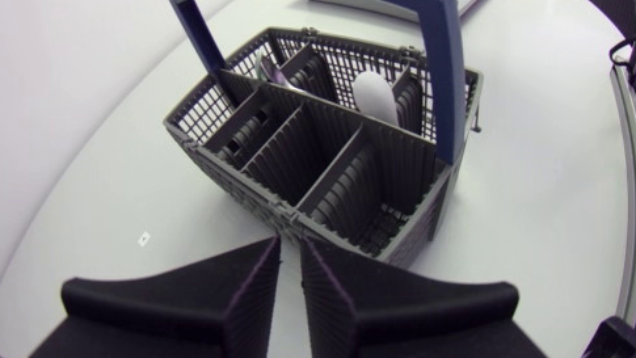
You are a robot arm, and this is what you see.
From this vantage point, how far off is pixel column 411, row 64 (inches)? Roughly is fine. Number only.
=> 8
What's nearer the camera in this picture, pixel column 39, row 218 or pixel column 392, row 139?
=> pixel column 392, row 139
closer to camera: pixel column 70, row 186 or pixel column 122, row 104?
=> pixel column 70, row 186
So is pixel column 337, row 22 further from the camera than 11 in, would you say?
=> Yes
